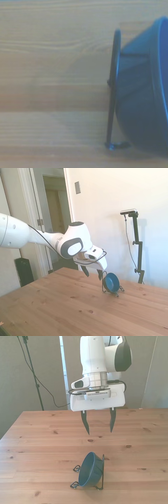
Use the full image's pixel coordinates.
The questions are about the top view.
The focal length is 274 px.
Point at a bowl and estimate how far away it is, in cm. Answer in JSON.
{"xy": [155, 91], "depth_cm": 19.8}
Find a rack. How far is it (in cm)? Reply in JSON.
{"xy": [113, 89], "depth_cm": 22.2}
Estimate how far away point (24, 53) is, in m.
0.35
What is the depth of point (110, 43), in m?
0.35
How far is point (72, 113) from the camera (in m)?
0.32
